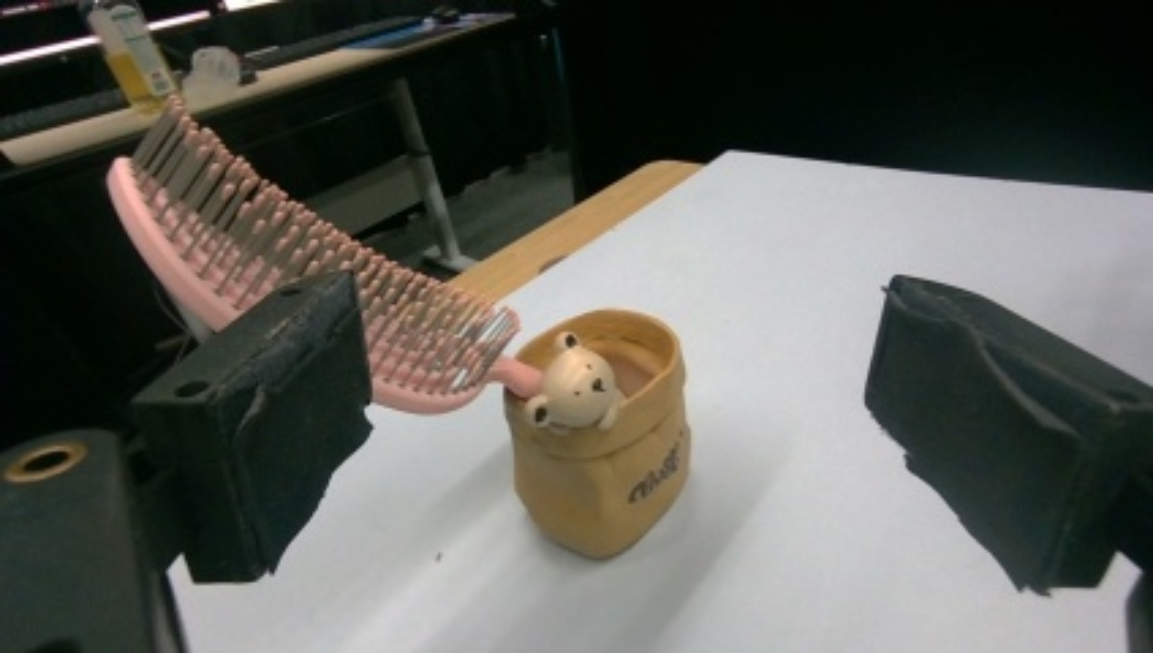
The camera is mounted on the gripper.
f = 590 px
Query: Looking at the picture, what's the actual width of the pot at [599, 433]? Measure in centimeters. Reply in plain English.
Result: The span of the pot at [599, 433] from edge to edge is 7.6cm.
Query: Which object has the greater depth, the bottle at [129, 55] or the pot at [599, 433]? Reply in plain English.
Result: In terms of distance to the camera, between the bottle at [129, 55] and the pot at [599, 433] the larger belongs to the bottle.
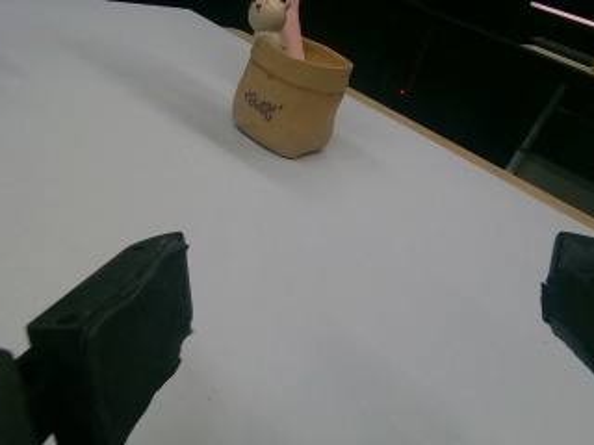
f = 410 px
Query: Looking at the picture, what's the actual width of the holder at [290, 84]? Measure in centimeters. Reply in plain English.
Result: The span of the holder at [290, 84] from edge to edge is 7.6cm.
